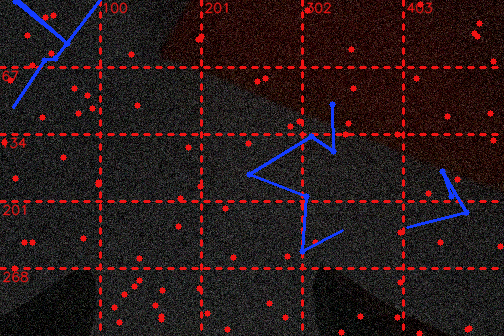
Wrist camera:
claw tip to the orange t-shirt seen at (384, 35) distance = 14 cm
